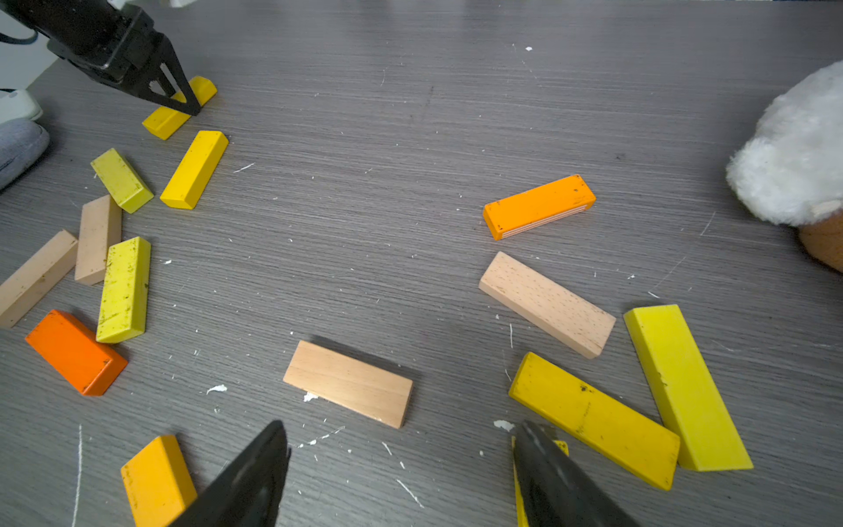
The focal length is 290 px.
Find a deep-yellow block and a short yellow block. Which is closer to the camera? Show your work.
Deep-yellow block: at (689, 401), depth ≈ 17.5 cm
Short yellow block: at (185, 187), depth ≈ 30.2 cm
Comparison: 17.5 < 30.2
Closer: deep-yellow block
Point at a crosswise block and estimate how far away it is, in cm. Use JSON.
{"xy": [130, 191], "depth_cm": 31.1}
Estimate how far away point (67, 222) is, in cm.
32.5
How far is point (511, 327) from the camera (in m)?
0.22
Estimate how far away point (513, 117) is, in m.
0.31
